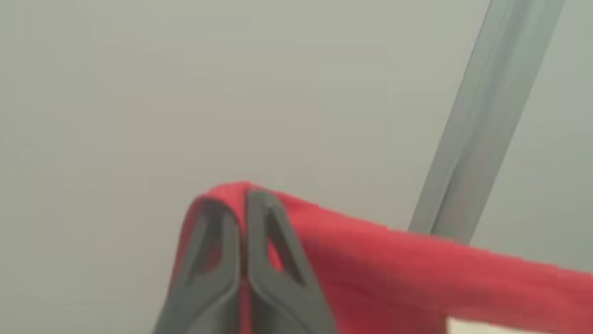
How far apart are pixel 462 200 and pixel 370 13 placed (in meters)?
0.199

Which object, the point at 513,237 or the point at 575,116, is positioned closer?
the point at 575,116

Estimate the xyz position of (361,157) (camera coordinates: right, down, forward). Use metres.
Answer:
(0.054, -0.008, 0.443)

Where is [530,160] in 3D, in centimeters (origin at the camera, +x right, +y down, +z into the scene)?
(21.2, -0.7, 49.2)

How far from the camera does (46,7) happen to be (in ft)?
1.023

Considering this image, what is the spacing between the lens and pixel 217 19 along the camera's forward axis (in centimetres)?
36.0

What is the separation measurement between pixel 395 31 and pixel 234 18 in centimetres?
13.5

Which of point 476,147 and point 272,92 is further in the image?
point 476,147

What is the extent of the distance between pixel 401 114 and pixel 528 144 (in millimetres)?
125

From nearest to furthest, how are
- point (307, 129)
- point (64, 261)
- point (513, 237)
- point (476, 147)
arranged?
point (64, 261)
point (307, 129)
point (476, 147)
point (513, 237)

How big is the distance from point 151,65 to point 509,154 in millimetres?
322

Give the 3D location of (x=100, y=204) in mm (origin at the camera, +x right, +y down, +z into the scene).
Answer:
(-139, 26, 361)

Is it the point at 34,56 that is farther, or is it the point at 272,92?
the point at 272,92

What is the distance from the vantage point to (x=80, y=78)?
332 mm

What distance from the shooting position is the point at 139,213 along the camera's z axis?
37.5cm

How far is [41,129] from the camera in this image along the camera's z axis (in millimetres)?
330

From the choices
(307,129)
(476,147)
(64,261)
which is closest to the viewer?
(64,261)

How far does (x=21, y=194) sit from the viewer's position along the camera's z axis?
0.336 meters

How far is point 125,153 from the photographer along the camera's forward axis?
0.359 metres

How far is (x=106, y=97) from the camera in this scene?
342mm

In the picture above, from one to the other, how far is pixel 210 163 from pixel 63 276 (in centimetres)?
13.4

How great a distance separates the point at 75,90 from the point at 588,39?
0.400 m

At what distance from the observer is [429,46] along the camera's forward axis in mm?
438
